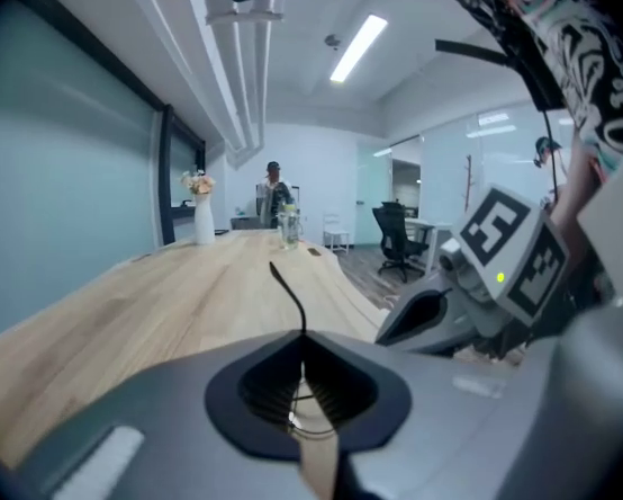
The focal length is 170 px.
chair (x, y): (397, 231)
